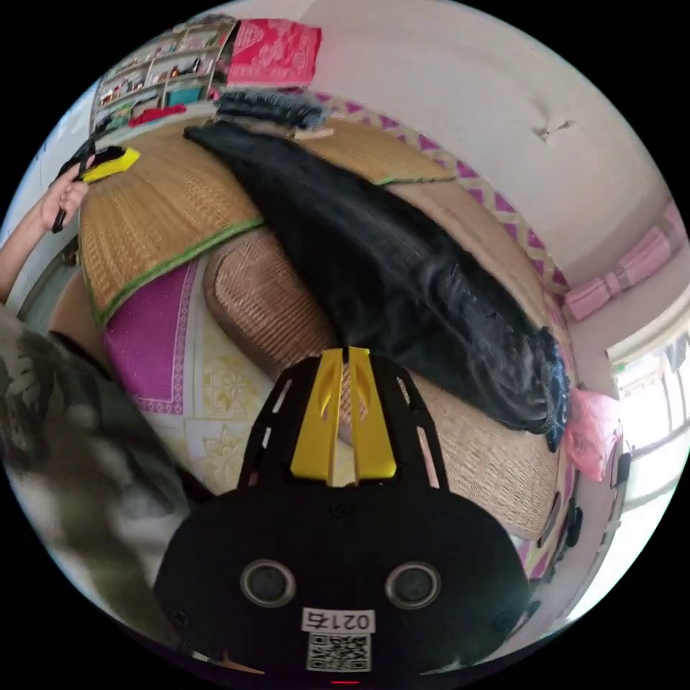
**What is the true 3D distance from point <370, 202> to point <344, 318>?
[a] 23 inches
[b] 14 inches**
b

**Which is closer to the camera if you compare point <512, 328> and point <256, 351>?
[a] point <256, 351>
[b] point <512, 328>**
a

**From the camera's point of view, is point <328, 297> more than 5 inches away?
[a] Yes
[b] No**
a

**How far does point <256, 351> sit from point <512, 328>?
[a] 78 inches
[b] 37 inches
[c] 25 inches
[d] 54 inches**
c

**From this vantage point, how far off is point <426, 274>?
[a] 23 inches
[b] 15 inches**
b

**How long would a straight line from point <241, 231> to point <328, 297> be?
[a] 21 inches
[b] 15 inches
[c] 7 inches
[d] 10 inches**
c

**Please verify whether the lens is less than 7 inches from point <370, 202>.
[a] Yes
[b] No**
b

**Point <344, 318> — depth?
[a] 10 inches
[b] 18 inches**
a

